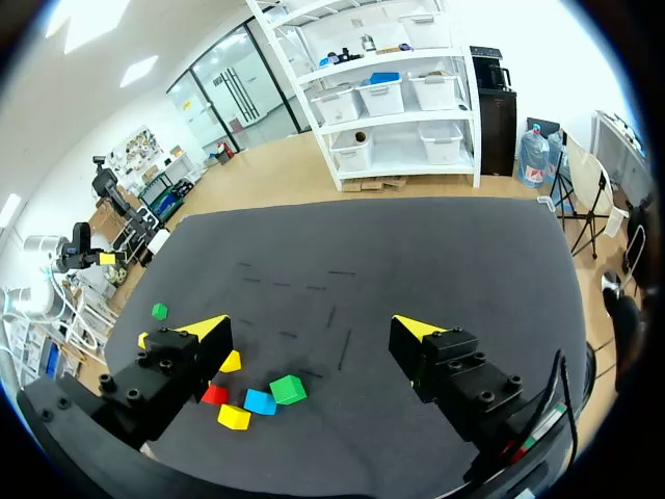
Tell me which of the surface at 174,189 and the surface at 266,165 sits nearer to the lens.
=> The surface at 266,165.
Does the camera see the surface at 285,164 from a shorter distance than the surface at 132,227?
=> No.
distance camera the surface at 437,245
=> ~1.0 feet.
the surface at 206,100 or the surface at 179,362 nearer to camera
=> The surface at 179,362.
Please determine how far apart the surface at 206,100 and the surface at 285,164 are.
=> ~9.1 feet.
